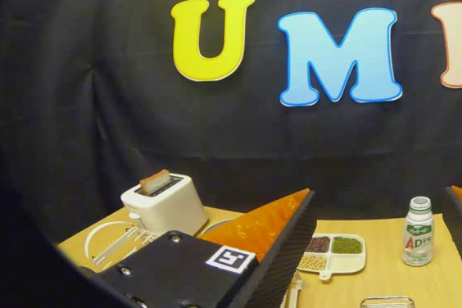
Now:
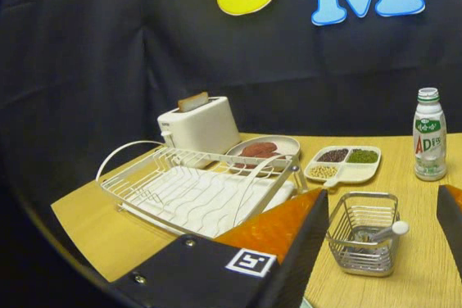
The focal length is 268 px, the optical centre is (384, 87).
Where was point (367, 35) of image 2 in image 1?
[340, 120]
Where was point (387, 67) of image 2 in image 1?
[359, 152]
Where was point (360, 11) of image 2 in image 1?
[334, 94]
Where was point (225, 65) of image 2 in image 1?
[182, 134]
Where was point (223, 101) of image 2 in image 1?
[187, 182]
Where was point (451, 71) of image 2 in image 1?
[424, 157]
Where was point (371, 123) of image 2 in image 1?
[344, 205]
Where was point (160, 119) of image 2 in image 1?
[125, 198]
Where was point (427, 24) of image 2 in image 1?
[402, 110]
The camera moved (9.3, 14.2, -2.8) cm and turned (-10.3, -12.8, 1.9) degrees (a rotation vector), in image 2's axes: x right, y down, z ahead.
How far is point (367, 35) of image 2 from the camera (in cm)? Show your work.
Same point in image 1: (340, 120)
Lens distortion: too large to triangulate
Estimated depth ≈ 77.6 cm
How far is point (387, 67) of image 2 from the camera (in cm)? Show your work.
Same point in image 1: (359, 152)
Lens distortion: too large to triangulate
Estimated depth ≈ 79.0 cm
